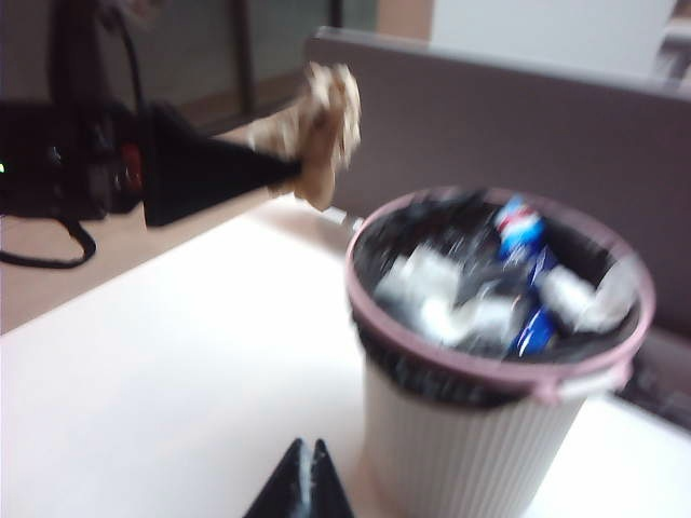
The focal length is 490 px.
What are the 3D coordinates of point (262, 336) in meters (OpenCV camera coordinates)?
(-0.131, 0.116, 0.724)

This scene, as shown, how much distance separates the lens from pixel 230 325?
744 mm

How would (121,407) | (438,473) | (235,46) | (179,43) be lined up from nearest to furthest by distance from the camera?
(438,473)
(121,407)
(179,43)
(235,46)

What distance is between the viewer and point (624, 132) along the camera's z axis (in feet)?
1.973

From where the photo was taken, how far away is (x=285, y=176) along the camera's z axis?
0.275 meters

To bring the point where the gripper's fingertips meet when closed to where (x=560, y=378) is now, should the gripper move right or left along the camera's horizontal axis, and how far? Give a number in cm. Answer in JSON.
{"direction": "right", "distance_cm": 14.6}

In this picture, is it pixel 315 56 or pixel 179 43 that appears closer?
pixel 315 56

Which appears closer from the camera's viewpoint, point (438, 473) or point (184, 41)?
point (438, 473)

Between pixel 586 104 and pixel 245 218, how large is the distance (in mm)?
663

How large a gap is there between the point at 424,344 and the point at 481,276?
10.3 cm

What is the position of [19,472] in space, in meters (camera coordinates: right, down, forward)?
(-0.366, 0.237, 0.539)

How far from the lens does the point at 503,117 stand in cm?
68.2

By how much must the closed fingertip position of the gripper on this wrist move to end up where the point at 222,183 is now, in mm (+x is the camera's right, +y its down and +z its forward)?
(-59, -76, 162)

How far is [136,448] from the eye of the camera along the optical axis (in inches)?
22.35

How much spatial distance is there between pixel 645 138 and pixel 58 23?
0.613 metres

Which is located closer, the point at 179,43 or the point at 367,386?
the point at 367,386

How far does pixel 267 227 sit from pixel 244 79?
294.9 centimetres

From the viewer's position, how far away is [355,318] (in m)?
0.381

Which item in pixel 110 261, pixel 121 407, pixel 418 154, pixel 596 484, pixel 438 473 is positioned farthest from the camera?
pixel 110 261

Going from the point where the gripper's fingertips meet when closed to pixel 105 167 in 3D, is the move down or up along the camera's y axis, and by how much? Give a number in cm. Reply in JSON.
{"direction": "up", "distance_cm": 7.8}

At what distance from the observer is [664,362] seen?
0.660 meters

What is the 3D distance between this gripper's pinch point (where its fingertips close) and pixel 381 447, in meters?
0.404

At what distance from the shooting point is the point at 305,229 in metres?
0.982

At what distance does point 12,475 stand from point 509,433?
528 millimetres

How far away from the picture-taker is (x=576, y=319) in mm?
373

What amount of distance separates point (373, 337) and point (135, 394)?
1.356ft

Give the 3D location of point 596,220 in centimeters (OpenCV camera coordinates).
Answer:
(33.2, -5.0, 67.0)
